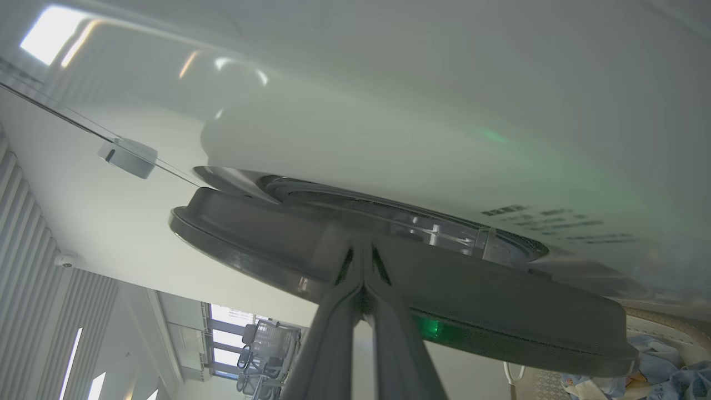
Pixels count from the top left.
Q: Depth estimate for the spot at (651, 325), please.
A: ~355 mm
